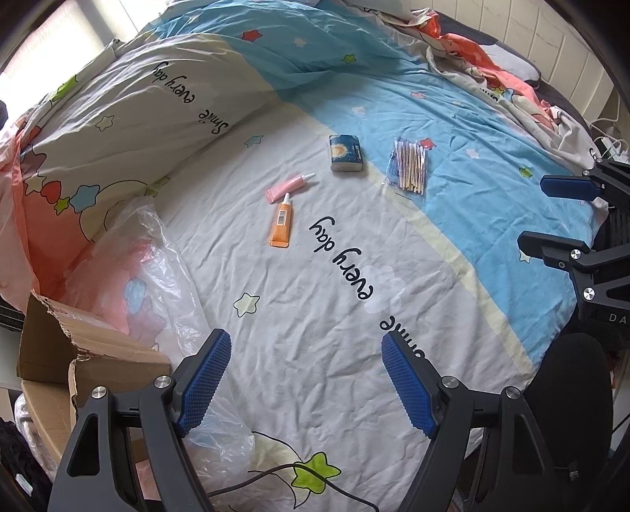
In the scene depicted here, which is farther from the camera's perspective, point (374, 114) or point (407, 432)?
point (374, 114)

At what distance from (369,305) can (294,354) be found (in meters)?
0.099

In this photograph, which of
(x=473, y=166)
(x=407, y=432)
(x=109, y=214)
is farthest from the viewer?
(x=109, y=214)

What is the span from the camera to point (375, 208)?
0.299m

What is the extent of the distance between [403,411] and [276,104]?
55.2cm

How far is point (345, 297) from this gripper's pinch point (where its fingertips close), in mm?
144

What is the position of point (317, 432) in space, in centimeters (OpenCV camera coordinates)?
(1.3, 18.0, 22.5)

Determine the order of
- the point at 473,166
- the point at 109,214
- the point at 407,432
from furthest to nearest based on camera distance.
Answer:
the point at 109,214 → the point at 473,166 → the point at 407,432

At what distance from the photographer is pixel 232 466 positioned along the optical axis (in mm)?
171

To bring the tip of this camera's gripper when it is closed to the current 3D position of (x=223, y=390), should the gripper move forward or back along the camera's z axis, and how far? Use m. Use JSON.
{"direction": "forward", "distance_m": 0.087}

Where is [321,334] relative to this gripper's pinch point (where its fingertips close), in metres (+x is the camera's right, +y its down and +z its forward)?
(0.017, 0.036, 0.128)

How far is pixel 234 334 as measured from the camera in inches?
10.77

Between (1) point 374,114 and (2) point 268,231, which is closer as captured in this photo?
(2) point 268,231

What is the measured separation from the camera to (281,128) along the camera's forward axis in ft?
1.238

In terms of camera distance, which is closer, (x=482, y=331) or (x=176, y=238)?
(x=482, y=331)

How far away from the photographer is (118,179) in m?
0.317

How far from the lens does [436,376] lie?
0.244 feet

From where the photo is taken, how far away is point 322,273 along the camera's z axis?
28.1 centimetres

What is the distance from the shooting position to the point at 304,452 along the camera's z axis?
0.217 metres

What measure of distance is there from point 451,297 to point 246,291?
0.811ft

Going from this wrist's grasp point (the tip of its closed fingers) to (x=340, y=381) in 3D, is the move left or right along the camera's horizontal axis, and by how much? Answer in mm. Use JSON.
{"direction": "right", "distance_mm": 38}

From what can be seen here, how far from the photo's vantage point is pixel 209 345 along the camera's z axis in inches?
3.80

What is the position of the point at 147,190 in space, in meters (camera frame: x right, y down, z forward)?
(-0.300, -0.151, 0.372)

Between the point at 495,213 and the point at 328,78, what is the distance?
0.422 m

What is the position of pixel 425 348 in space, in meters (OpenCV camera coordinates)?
(0.133, 0.088, 0.236)

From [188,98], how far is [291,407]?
18.69 inches

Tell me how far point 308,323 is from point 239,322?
8.3cm
